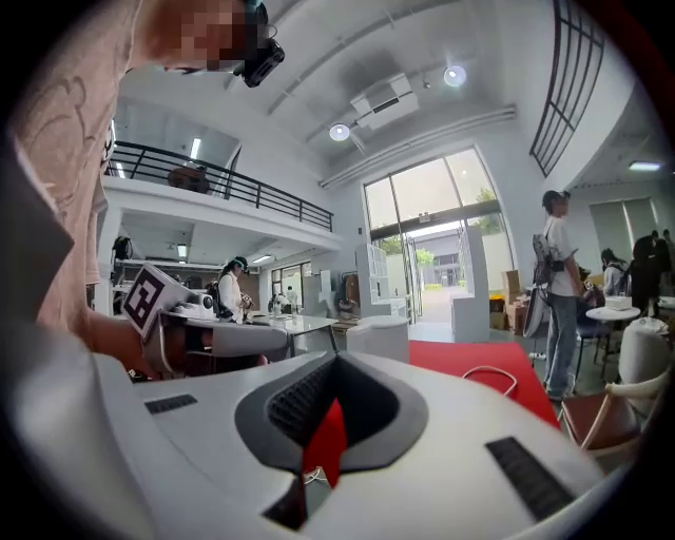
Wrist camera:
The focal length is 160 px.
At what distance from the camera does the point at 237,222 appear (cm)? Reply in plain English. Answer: Relative to the camera, the point at 237,222 sits at a depth of 241.7 cm.
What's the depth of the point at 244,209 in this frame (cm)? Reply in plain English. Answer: The point at 244,209 appears at a camera distance of 246.1 cm.
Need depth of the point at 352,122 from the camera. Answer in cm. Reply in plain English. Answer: Relative to the camera, the point at 352,122 sits at a depth of 309.1 cm.
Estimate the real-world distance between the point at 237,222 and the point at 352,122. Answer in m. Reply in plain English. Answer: The straight-line distance between the point at 237,222 and the point at 352,122 is 3.543 m.
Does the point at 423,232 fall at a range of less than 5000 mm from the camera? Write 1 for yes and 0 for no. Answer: 1
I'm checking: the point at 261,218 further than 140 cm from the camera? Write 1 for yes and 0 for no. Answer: 1
